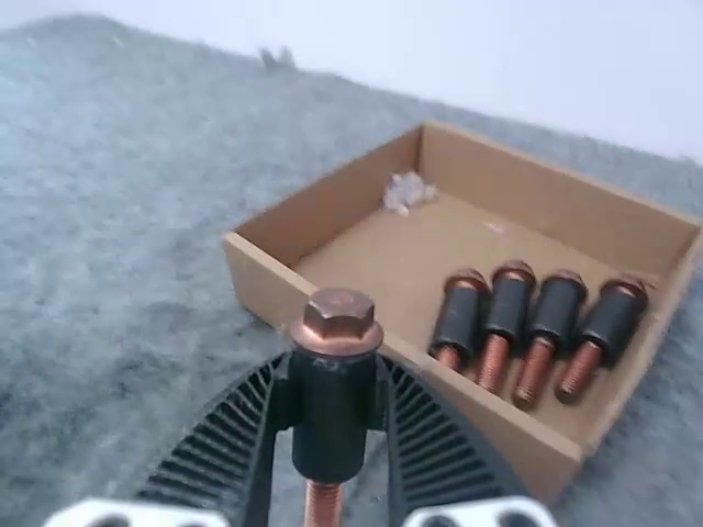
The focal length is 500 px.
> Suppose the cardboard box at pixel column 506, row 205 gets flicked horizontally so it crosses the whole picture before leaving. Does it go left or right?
Left.
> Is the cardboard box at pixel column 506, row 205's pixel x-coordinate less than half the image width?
No.
